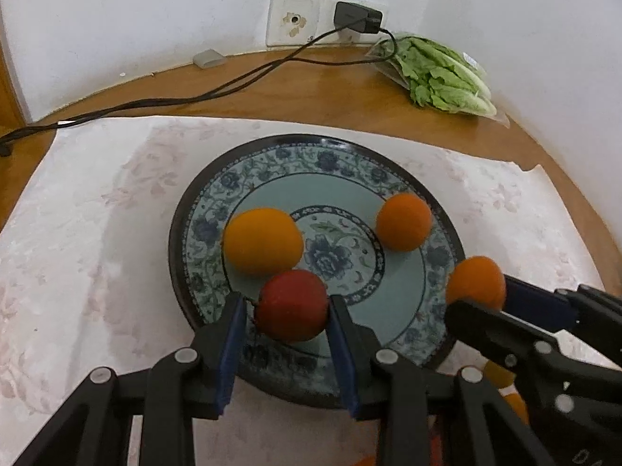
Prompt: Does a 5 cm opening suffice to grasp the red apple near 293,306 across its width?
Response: yes

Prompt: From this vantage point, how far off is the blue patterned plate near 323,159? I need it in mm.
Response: 205 mm

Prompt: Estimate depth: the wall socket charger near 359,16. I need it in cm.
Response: 33.2 cm

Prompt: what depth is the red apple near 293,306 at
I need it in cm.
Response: 10.7 cm

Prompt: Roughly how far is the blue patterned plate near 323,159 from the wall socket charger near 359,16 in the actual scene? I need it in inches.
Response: 12.0 in

